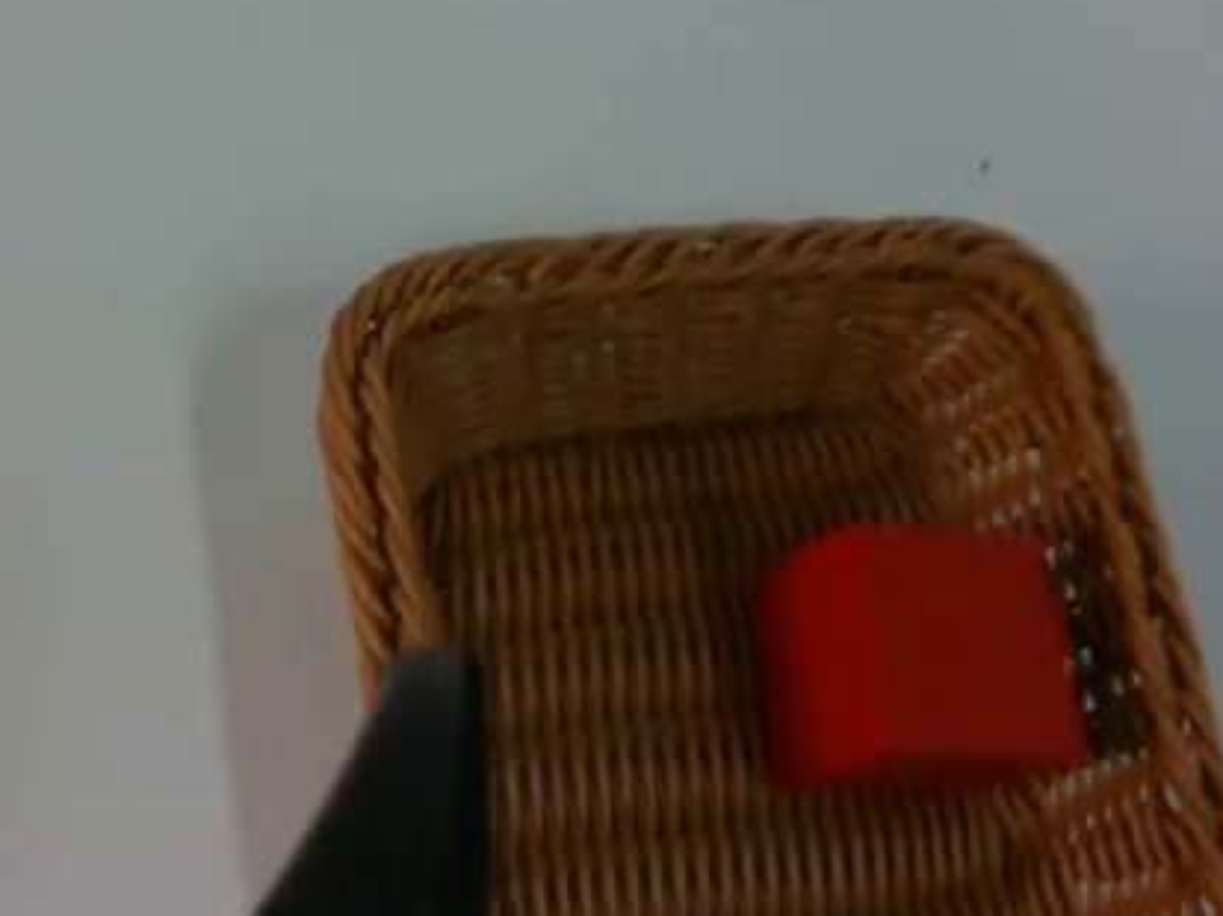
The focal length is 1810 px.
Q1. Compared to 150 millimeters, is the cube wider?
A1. No

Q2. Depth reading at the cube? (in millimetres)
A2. 399 millimeters

